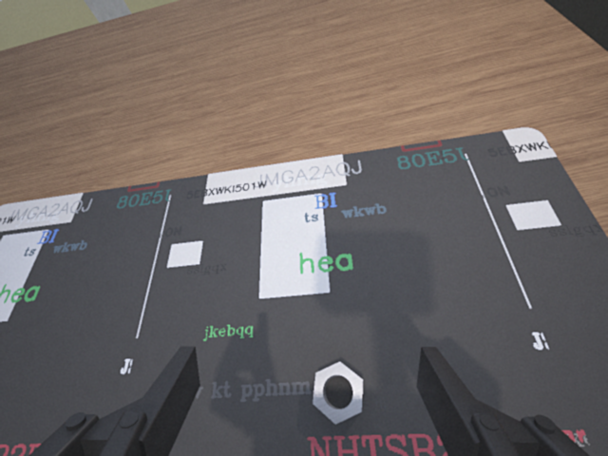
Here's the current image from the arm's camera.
the spot at (533, 371) depth from viewpoint:
198 mm
est. distance the spot at (38, 153) to the nut located at (321, 400):
506 mm
measured depth of the nut located at (321, 400):
196 mm
distance camera to the spot at (509, 70):
342 mm
